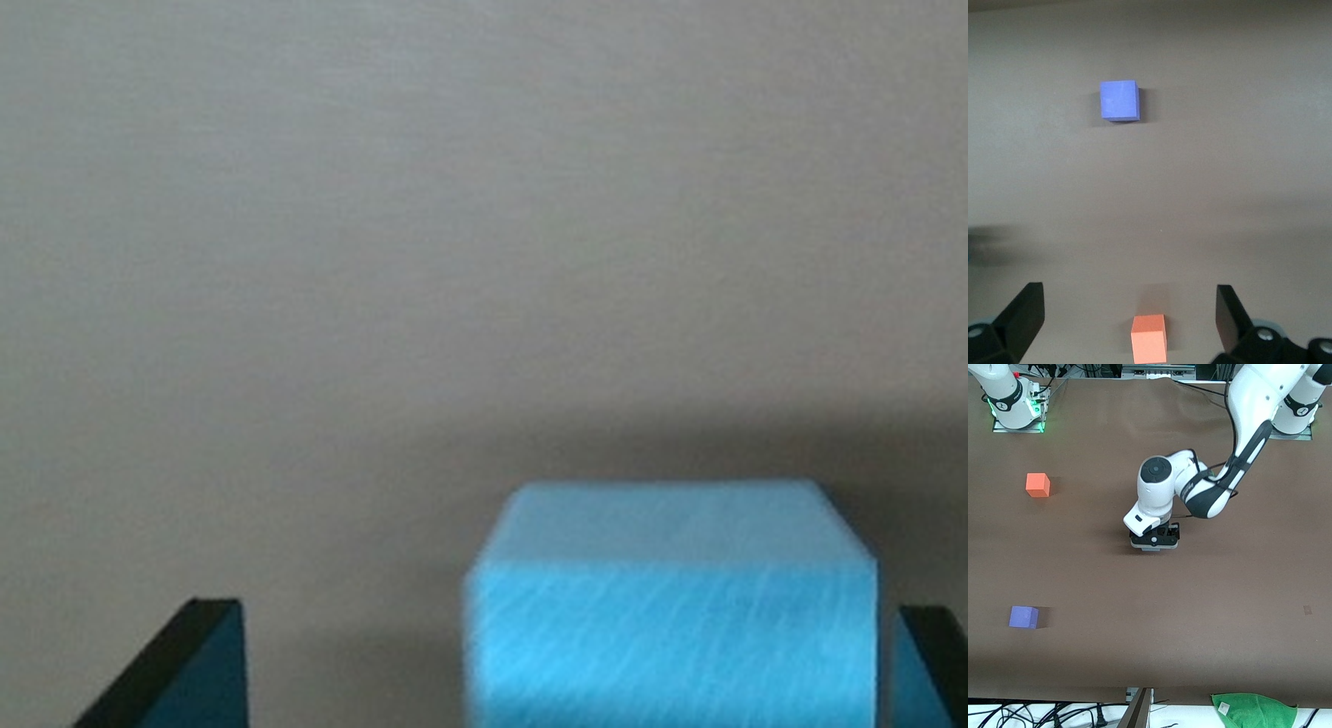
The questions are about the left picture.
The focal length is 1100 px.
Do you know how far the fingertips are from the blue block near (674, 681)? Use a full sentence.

From the end effector fingertips to the blue block near (674, 681) it is 1.1 in.

